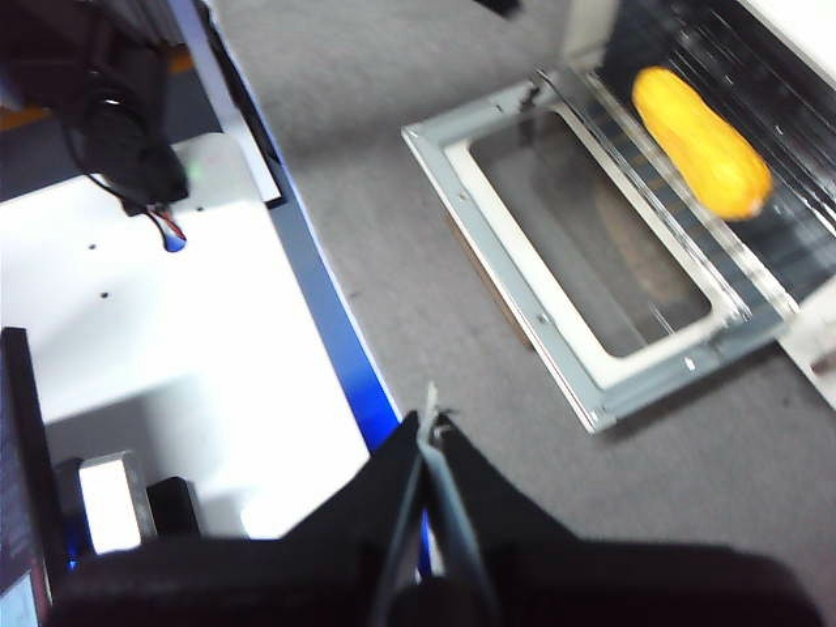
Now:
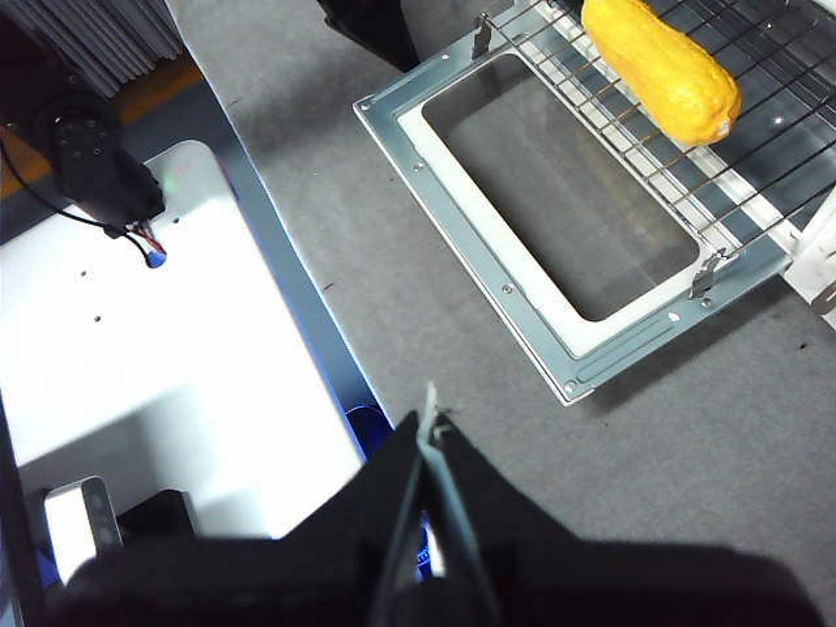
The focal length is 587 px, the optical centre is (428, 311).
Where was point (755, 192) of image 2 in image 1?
[763, 267]
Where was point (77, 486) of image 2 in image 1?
[117, 459]
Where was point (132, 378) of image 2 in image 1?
[139, 359]
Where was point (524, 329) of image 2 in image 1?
[556, 358]
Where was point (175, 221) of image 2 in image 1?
[199, 209]
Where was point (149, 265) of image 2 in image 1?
[167, 249]
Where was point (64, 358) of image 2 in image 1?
[62, 330]
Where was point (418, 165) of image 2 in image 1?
[462, 194]
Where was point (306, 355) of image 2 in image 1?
[329, 358]
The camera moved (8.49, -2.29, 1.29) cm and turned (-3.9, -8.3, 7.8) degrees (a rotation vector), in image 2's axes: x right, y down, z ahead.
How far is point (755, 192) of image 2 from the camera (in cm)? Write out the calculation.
Match in image 1: (763, 267)
Lens distortion: small
With the camera's turn undone = (763, 267) rotated by (3.9, 8.3, -7.8) degrees = (878, 163)
Parallax in x = 878 - 755 = 123 px
Pixels from centre = 878 - 428 = 450 px
Depth = (focal length · move right - pixels from centre · move ahead) / parallax = (587 · 8.49 - 450 · 1.29) / 123 = (4983.63 - 580.5) / 123 = 4403.13 / 123 = 35.8 cm
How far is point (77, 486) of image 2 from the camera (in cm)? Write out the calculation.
Match in image 1: (117, 459)
Lens distortion: small
With the camera's turn undone = (117, 459) rotated by (3.9, 8.3, -7.8) degrees = (241, 442)
Parallax in x = 241 - 77 = 164 px
Pixels from centre = 241 - 428 = -187 px
Depth = (focal length · move right - pixels from centre · move ahead) / parallax = (587 · 8.49 - (-187) · 1.29) / 164 = (4983.63 - (-241.23)) / 164 = 5224.86 / 164 = 31.9 cm
